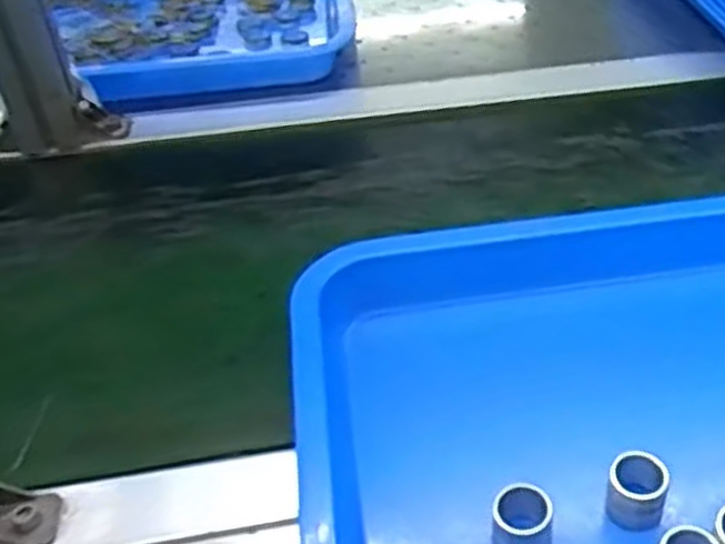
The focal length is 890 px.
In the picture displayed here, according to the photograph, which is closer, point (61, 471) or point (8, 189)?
point (61, 471)

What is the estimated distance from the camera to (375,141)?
24.77 inches

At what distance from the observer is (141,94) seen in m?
0.690

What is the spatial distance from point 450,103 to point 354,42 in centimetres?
11.4

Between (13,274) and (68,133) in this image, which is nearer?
(13,274)

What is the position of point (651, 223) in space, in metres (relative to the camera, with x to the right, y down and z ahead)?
(0.161, -0.027, 0.477)

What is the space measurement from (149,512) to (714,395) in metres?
0.299

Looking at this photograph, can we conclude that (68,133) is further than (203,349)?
Yes

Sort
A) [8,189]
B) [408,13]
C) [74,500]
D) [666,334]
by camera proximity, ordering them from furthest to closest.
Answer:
[408,13]
[8,189]
[666,334]
[74,500]

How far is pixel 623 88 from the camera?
65.1cm

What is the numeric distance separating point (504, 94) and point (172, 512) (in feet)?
1.319

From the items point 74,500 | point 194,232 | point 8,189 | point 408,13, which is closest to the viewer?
point 74,500

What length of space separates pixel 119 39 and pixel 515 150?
0.340m

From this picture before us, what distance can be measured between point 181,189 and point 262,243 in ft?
0.242

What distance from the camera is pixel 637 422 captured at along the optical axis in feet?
1.600

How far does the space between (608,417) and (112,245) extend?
0.311 metres

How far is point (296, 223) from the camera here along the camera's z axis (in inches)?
22.43

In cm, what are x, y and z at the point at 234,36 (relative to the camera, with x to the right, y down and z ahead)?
(-10.4, -19.9, 76.2)

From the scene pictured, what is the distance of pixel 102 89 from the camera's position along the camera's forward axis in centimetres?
67.5

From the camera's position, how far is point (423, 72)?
0.707 metres

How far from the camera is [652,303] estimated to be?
1.600 ft

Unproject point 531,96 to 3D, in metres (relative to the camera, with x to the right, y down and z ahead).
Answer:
(0.129, -0.133, 0.660)

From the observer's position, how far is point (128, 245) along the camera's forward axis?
55.5cm
